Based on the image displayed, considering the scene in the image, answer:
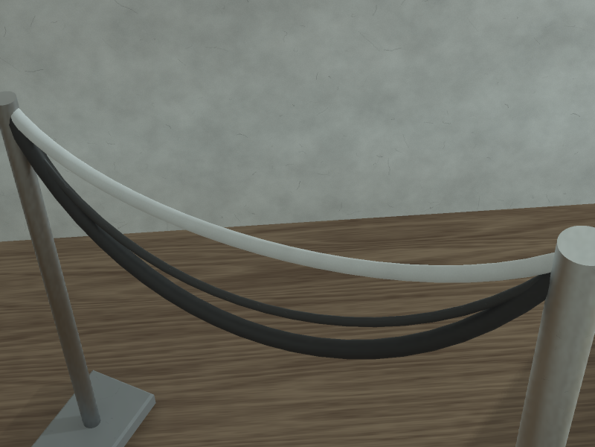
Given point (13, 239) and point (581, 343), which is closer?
point (581, 343)

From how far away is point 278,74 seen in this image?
1090 millimetres

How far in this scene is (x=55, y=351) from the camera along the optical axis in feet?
2.938

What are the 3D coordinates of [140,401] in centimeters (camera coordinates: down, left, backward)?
(14.4, 12.7, -83.4)

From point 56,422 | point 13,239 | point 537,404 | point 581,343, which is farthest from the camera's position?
point 13,239

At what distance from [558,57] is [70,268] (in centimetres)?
55.5

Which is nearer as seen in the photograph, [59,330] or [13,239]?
[59,330]

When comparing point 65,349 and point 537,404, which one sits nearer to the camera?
point 537,404

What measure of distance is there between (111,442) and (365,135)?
493 mm

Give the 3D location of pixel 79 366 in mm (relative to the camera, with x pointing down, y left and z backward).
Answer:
(106, 162, -766)

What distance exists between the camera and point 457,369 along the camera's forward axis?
0.869 m

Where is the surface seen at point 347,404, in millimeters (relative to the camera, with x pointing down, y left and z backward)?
(149, -41, -845)

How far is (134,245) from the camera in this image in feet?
2.101

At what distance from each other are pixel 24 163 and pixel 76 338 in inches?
6.58

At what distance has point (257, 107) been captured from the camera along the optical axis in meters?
1.118

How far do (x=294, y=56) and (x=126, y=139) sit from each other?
0.211 metres

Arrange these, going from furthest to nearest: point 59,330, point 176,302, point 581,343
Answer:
point 59,330 > point 176,302 > point 581,343

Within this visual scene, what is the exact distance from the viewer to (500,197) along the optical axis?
1.232m

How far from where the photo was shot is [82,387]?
2.564 feet

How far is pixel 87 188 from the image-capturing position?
46.46 inches

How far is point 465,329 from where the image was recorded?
544mm

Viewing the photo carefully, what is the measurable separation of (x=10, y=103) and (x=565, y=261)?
330 mm

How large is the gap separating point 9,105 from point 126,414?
31.6 cm
